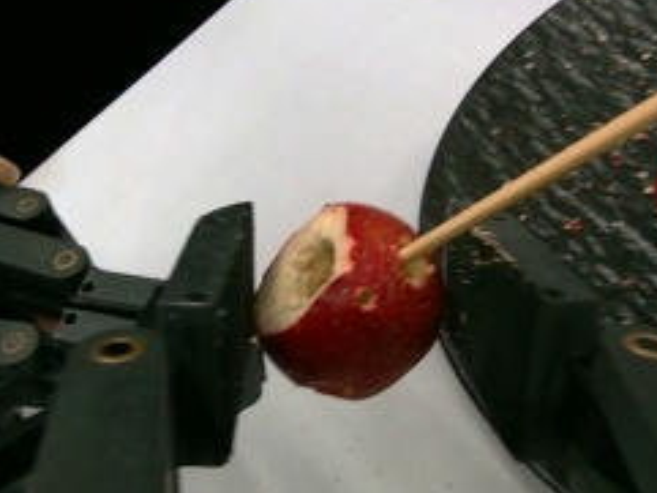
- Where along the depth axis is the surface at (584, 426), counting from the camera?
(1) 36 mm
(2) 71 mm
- 2
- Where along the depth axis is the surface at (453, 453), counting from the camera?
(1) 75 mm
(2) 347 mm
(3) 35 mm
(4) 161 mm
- 4
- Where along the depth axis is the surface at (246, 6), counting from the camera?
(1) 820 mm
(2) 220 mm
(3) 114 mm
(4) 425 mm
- 4
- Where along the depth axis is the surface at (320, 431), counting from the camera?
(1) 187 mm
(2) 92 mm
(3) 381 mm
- 1
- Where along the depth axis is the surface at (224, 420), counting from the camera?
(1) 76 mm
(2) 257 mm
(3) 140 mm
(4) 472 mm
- 1
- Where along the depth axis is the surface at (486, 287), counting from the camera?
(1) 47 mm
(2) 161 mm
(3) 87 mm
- 3
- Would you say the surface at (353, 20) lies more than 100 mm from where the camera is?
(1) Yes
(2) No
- 1
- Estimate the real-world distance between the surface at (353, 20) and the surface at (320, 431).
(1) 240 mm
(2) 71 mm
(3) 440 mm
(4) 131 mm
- 1
